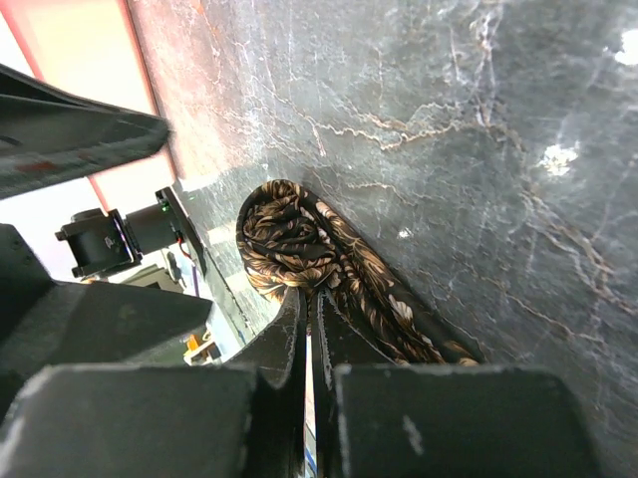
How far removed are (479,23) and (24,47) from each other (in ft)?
1.124

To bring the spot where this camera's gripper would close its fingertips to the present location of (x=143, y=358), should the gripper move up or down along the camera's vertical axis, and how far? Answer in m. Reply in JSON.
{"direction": "down", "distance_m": 0.028}

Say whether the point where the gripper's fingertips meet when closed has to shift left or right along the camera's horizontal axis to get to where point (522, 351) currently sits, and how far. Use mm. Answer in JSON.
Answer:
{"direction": "right", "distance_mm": 46}

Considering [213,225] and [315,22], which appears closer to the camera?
[315,22]

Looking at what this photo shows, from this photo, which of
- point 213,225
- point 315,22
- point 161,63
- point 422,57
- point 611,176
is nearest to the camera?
point 611,176

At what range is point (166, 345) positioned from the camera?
0.536 feet

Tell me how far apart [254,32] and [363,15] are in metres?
0.063

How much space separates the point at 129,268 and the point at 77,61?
0.276 meters

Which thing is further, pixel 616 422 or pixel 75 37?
pixel 75 37

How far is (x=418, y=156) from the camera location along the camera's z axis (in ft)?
0.289

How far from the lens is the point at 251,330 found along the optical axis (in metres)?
0.391

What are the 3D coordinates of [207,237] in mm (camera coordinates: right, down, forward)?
(-114, -2, 408)

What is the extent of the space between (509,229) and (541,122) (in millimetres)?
21

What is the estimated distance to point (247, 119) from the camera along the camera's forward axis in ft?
0.566

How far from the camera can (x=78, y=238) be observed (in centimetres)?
47.0

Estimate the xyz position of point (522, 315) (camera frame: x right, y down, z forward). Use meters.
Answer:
(0.042, 0.015, 0.079)

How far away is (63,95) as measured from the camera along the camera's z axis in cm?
11.1

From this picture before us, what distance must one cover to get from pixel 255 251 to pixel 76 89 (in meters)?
0.286

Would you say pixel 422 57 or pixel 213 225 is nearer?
pixel 422 57

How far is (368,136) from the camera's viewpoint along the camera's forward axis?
0.101 meters

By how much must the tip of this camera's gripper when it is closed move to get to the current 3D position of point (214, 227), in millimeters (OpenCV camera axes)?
(-90, -32, 203)

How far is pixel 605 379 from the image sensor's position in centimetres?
6.8

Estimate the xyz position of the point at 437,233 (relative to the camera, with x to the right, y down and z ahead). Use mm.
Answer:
(29, -2, 93)

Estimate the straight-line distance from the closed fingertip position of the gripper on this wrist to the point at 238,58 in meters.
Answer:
0.098

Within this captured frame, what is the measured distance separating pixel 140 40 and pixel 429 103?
0.325 m

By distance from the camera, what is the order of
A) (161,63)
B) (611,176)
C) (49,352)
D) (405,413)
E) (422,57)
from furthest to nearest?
(161,63), (49,352), (422,57), (611,176), (405,413)

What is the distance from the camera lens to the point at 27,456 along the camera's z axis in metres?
0.029
